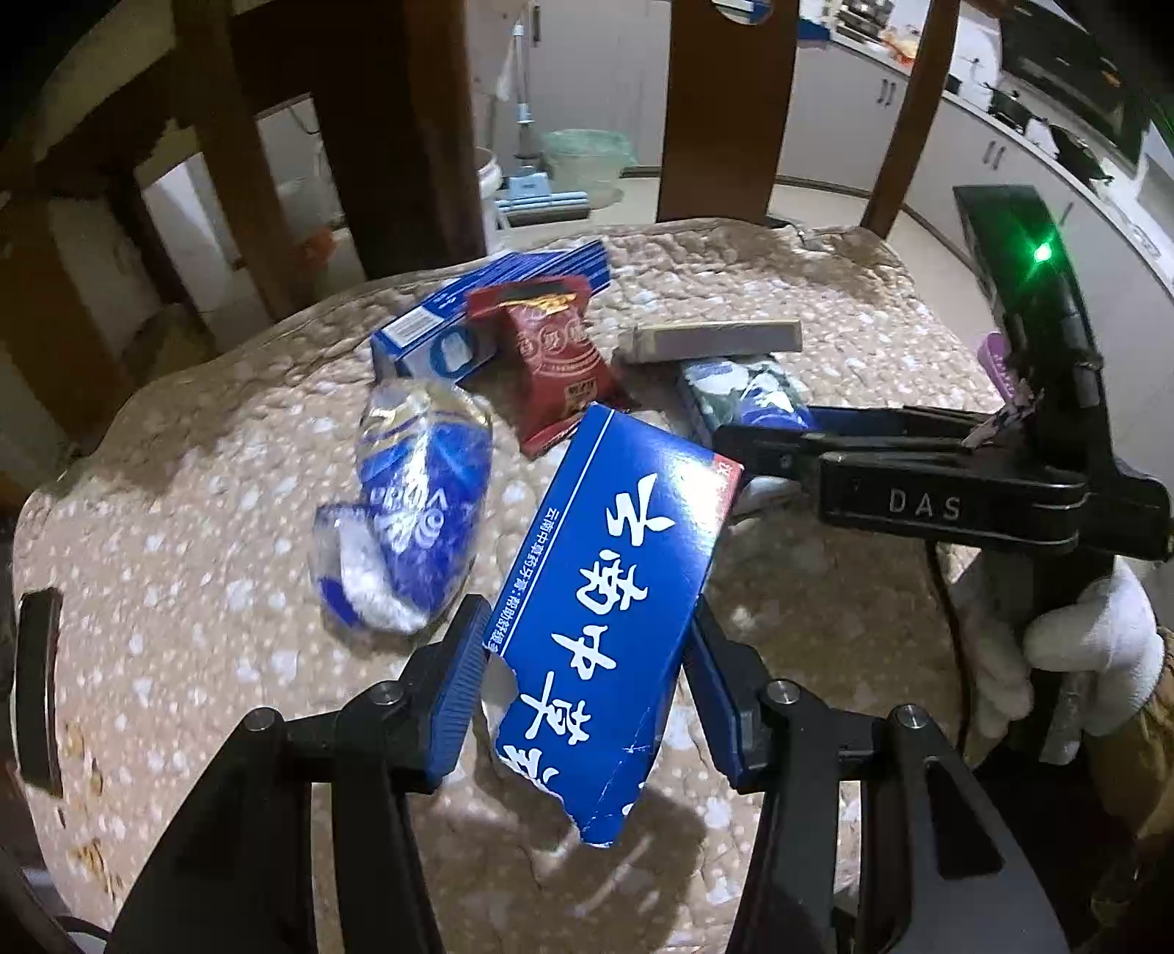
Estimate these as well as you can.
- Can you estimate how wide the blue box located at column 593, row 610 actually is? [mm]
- Approximately 46 millimeters.
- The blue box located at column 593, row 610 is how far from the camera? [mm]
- Approximately 103 millimeters.
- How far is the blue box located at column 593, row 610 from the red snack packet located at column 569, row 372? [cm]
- Approximately 12.2 centimeters.
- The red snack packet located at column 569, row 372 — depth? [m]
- Approximately 0.195 meters.
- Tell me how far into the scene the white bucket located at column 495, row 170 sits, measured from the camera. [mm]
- Approximately 646 millimeters.
